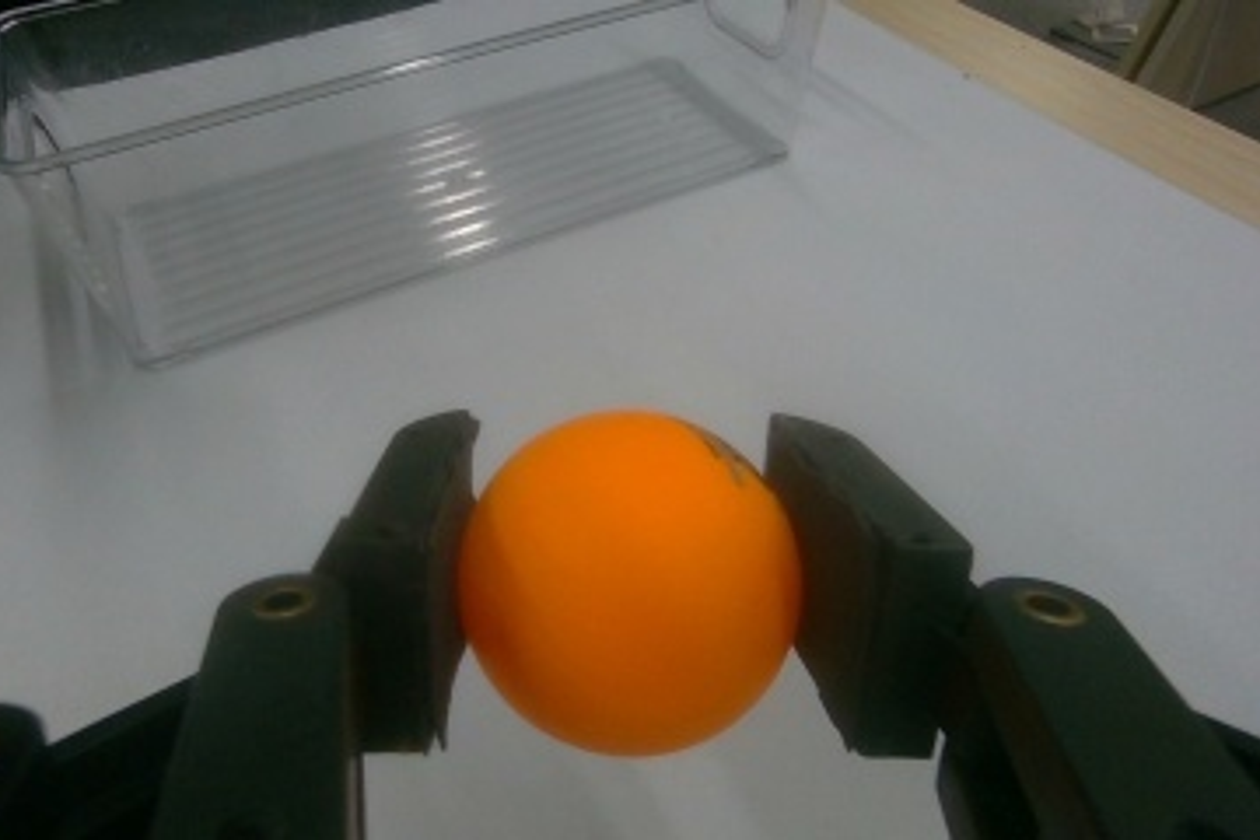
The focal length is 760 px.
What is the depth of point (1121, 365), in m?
0.228
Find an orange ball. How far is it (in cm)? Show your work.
Position in the image: (628, 568)
Endpoints: (630, 414), (630, 754)
Size in the image = 754 - 414 = 340 px
Physical size ≈ 3.6 cm
Depth = focal length * physical size / size in the image = 760 * 3.6 / 340 = 8.0 cm
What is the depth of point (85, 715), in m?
0.171
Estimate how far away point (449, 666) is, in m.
0.078
